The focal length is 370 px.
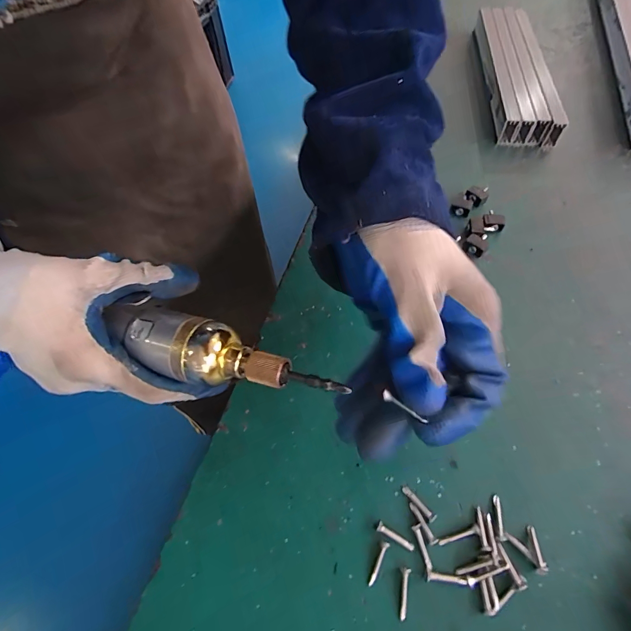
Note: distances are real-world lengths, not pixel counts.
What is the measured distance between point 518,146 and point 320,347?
331 millimetres

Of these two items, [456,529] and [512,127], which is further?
[512,127]

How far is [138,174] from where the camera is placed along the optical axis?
0.379 meters

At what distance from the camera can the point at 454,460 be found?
0.821ft

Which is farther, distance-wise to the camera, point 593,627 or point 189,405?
point 189,405

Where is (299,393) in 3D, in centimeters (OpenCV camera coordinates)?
(-1.2, 5.8, 28.0)

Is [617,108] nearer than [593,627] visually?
No

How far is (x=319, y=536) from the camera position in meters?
0.231

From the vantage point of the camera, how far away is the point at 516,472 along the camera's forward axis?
0.245 metres

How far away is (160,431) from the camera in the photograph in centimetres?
167.3

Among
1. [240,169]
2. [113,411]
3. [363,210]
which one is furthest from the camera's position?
[113,411]

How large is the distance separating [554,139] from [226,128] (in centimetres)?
36.8

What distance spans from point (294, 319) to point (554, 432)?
207mm

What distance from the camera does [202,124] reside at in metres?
0.405

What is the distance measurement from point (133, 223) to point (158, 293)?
0.269 metres

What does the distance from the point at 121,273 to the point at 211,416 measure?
69.4cm

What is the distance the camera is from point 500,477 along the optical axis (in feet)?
0.800

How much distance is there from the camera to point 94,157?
13.43 inches

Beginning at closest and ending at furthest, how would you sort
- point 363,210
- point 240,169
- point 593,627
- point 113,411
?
point 363,210 < point 593,627 < point 240,169 < point 113,411

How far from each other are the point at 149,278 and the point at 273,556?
0.185m

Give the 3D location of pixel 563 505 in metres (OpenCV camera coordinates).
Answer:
(0.156, 0.120, 0.234)

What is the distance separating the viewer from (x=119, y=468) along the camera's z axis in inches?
61.39

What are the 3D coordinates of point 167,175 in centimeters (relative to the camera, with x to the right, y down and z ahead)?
(-16.1, -15.3, 40.6)
